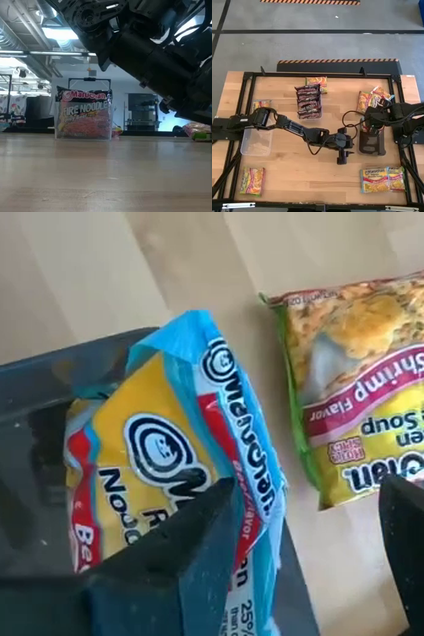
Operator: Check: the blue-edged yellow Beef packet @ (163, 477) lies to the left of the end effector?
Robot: yep
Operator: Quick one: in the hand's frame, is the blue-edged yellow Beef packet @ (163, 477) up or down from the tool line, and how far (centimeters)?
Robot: up 0.6 cm
